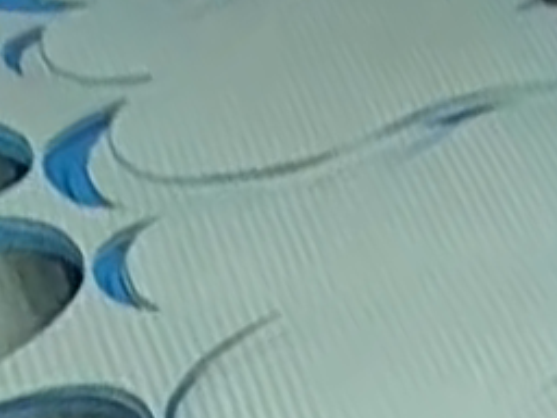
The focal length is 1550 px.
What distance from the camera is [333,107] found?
26.44 inches

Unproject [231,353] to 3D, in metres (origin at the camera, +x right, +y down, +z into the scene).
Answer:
(-0.017, 0.053, 0.576)

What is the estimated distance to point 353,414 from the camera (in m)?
0.551

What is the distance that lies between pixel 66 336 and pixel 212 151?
121 millimetres

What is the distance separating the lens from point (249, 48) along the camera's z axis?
2.312 feet

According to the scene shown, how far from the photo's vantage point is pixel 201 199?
25.71 inches

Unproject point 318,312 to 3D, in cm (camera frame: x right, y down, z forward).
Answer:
(1.6, 4.0, 60.1)

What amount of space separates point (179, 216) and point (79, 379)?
10.3 cm

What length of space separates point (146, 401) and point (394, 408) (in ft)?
0.294

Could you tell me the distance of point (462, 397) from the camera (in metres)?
0.554

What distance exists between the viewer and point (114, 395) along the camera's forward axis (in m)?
0.564

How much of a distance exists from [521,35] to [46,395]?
29.6cm

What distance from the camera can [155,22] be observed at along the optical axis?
2.388 feet

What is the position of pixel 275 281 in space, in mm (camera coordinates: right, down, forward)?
(-1, 29, 613)

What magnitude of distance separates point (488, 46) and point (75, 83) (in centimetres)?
19.0

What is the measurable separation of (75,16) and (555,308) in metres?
0.276

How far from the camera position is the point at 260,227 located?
25.22 inches

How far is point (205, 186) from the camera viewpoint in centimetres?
65.9
